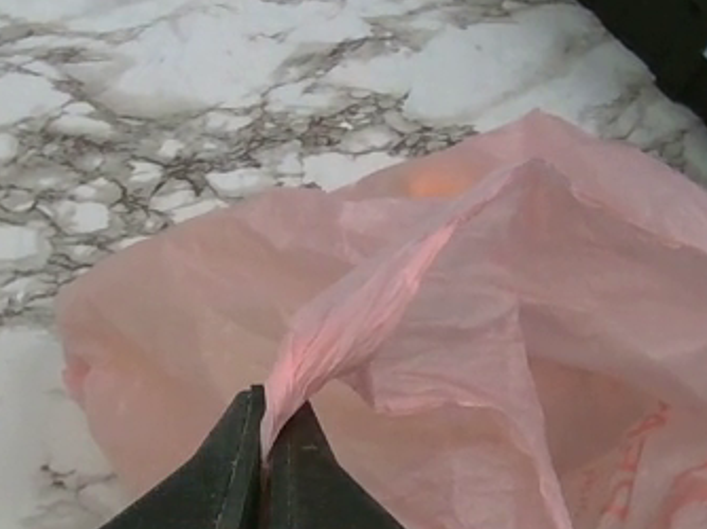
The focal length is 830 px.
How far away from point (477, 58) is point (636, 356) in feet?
1.191

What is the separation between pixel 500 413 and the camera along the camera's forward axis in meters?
0.213

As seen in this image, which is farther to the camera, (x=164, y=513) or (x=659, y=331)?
(x=659, y=331)

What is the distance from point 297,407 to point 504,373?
9.8cm

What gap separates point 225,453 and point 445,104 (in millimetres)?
473

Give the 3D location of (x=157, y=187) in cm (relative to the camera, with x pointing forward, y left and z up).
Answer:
(47.5, 11.3, 4.4)

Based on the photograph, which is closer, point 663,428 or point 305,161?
point 663,428

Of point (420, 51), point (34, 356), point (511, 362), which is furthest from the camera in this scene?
point (420, 51)

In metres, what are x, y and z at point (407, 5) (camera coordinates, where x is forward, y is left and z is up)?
(0.608, -0.038, 0.185)

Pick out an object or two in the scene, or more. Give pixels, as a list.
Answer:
- plastic bag [578,326]

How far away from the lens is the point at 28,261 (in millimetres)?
431

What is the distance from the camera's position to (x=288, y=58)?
0.555 m

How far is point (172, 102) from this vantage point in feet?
1.683

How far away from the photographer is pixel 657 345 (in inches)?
10.65

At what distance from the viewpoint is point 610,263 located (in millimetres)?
264

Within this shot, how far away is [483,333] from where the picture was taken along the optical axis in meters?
0.220

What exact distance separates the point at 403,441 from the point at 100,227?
0.288 metres

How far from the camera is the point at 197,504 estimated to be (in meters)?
0.092
